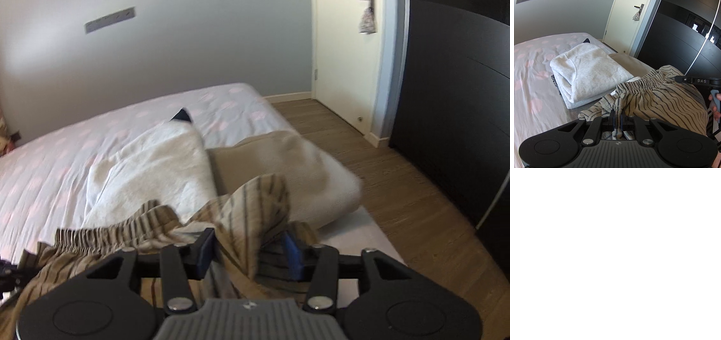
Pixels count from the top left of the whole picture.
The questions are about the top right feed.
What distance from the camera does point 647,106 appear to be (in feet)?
0.52

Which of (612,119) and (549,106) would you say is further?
(549,106)

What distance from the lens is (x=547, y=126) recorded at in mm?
249

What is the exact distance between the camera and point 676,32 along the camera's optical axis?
111.4cm

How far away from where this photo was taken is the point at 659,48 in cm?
142.1

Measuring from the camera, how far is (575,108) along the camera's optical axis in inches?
10.90

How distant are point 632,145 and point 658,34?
5.390ft

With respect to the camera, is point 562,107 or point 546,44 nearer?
point 562,107

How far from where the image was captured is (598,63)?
327 millimetres

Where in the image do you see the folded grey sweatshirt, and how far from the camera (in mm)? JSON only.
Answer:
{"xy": [590, 73], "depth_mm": 286}

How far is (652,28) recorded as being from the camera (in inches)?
53.67

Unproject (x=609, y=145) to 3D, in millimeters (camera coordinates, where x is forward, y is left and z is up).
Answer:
(54, 5, -38)

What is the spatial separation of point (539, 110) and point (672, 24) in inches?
65.63

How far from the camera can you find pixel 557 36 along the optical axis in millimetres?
801

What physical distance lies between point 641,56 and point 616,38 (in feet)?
2.18

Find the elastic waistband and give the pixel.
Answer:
[642, 84]

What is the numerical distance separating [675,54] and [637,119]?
4.889 ft

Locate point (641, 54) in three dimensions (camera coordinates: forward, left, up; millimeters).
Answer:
(1703, -422, 534)

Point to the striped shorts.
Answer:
(665, 103)

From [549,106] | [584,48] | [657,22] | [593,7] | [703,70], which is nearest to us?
[549,106]

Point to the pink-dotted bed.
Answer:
(529,81)
